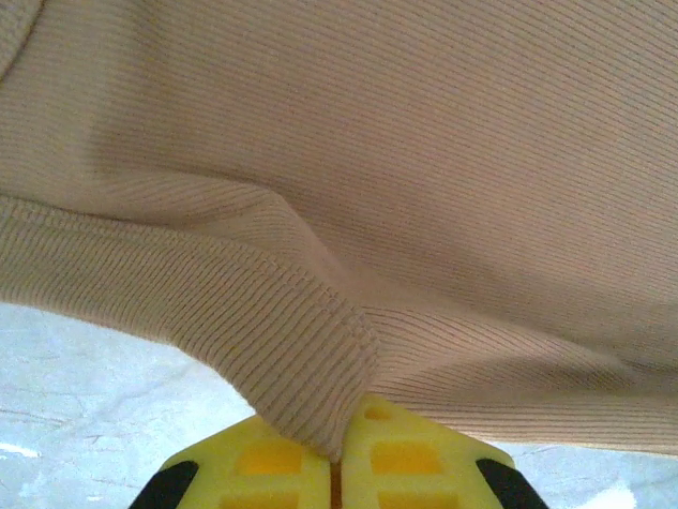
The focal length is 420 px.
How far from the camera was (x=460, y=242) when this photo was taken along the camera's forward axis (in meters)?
0.131

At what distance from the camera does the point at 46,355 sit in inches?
5.30

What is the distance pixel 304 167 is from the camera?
113 millimetres

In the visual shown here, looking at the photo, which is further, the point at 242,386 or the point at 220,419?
the point at 220,419

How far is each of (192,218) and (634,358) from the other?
16.9 centimetres

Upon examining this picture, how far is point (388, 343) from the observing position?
12.2 cm

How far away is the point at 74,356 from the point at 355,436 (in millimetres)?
112

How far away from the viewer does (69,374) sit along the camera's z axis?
140 mm

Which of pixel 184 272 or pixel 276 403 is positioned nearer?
pixel 276 403

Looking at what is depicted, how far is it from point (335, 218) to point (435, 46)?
51 millimetres

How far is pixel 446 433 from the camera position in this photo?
0.231 feet

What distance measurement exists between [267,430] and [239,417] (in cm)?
10.2

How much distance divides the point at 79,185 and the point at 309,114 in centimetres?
6.0

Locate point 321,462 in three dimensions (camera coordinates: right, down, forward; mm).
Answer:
(-3, 32, 64)

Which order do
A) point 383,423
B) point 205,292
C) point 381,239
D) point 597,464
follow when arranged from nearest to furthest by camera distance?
1. point 383,423
2. point 205,292
3. point 381,239
4. point 597,464

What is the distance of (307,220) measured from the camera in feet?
0.395

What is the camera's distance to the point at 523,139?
11.9 cm

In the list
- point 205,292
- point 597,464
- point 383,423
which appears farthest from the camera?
point 597,464

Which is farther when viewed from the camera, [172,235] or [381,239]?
[381,239]

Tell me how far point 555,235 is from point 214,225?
0.105 meters

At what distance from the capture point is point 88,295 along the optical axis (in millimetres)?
100

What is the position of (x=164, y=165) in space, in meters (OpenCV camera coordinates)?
(-0.045, -0.023, 0.108)

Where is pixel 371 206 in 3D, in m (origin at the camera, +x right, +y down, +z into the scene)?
(0.009, -0.014, 0.122)
